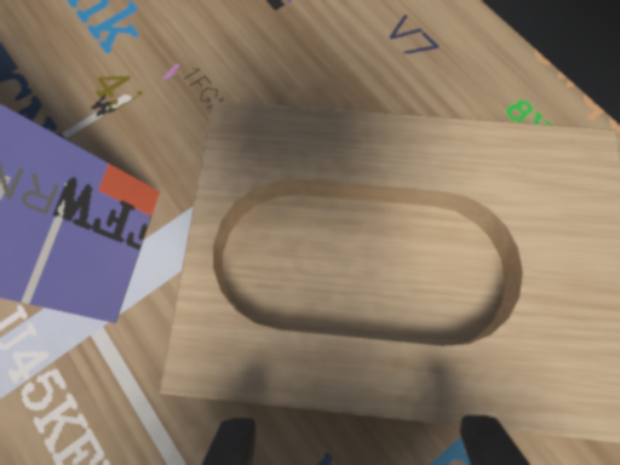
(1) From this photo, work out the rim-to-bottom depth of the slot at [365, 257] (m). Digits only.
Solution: 0.011
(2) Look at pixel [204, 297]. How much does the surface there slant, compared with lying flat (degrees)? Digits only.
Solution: 0
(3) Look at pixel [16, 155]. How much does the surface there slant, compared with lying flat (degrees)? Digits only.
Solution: 60
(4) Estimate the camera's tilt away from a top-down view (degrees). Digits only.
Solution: 17
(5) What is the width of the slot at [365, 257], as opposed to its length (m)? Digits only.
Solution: 0.039
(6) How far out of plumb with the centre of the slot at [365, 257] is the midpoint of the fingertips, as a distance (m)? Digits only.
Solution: 0.037
